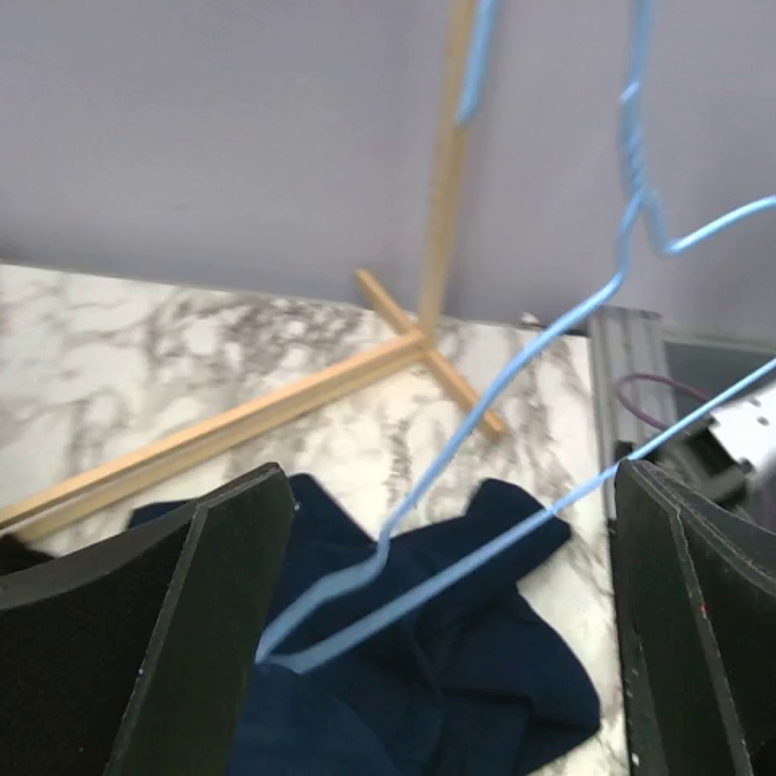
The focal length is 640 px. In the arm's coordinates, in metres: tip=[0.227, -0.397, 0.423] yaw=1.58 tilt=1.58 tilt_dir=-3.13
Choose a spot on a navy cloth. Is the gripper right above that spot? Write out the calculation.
Navy cloth: pixel (464, 687)
Spot straight below the gripper: below the image
Error right in the image ≈ 0.042 m
Error up in the image ≈ 0.055 m
Image right, in the arm's axes = (cos(yaw), sin(yaw)) = (cos(1.58), sin(1.58)) = (-0.009, 1.000)
Image up, in the arm's axes = (-sin(yaw), cos(yaw)) = (-1.000, -0.009)
Move = error right × image right + error up × image up = 0.042 × (-0.009, 1.000) + 0.055 × (-1.000, -0.009) = (-0.055, 0.042) m
Target = tip + move = (0.227, -0.397) + (-0.055, 0.042) = (0.172, -0.355) m
Length of the move = √((-0.055)² + 0.042²) = 0.069 m
Lined up (within 0.02 m)? 0.069 ≥ 0.02, so no
